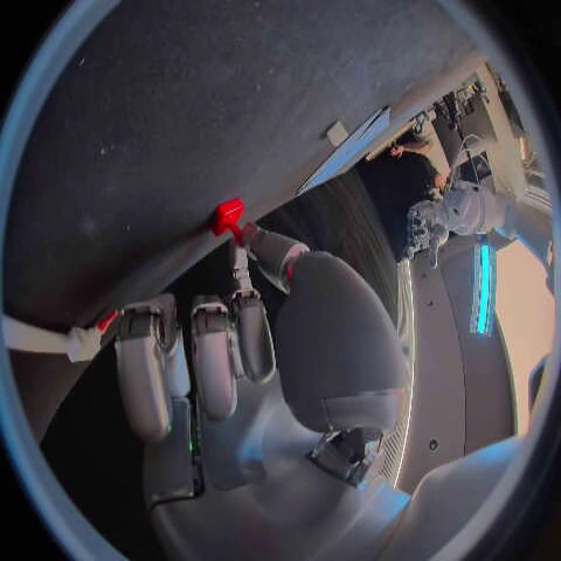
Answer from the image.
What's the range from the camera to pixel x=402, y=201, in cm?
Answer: Approximately 184.0 cm
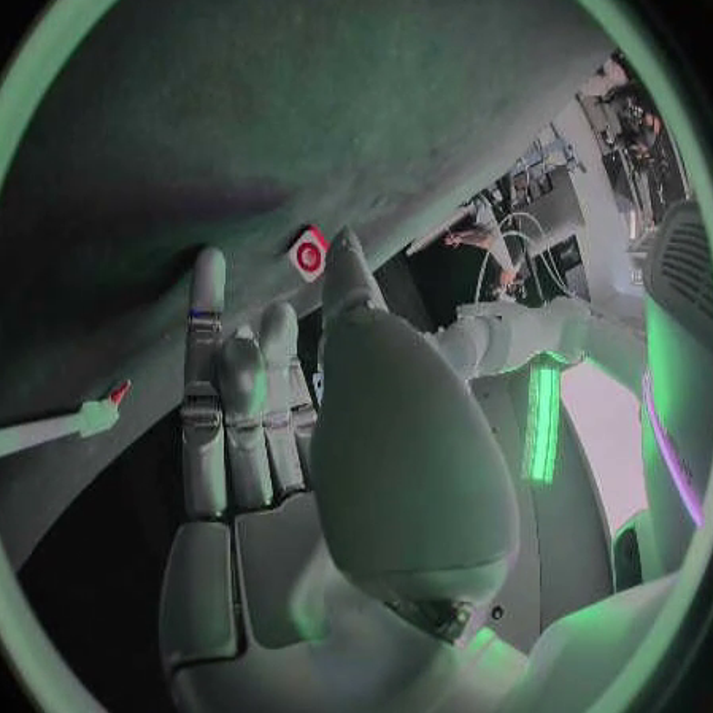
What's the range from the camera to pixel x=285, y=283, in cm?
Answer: Approximately 20.4 cm
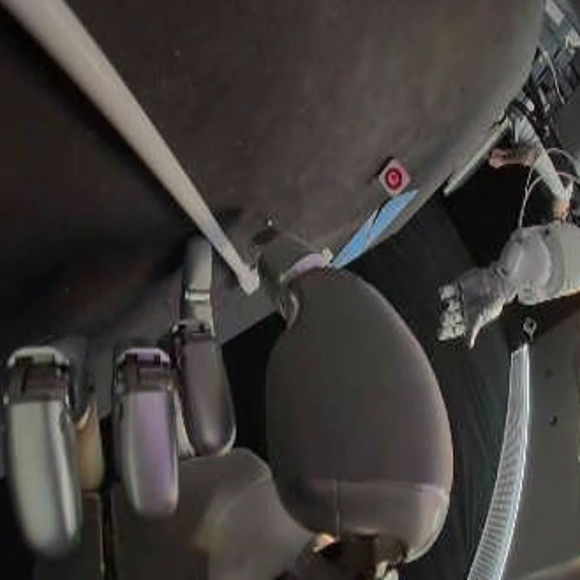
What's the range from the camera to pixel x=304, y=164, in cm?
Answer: Approximately 13.8 cm
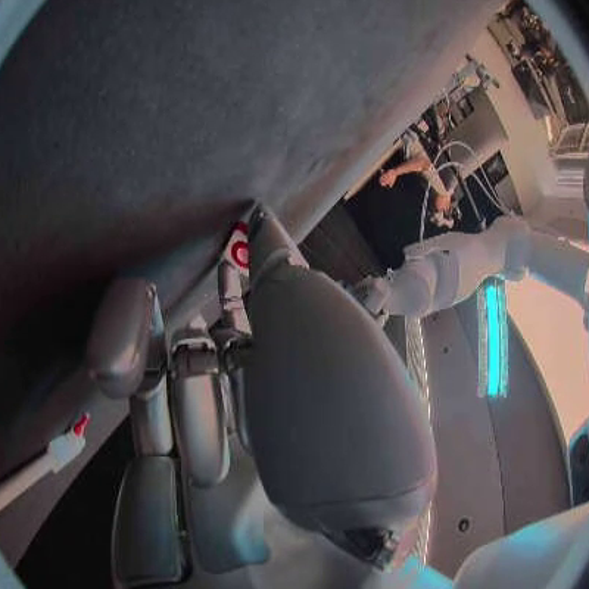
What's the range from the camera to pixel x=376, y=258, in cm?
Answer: Approximately 256.0 cm
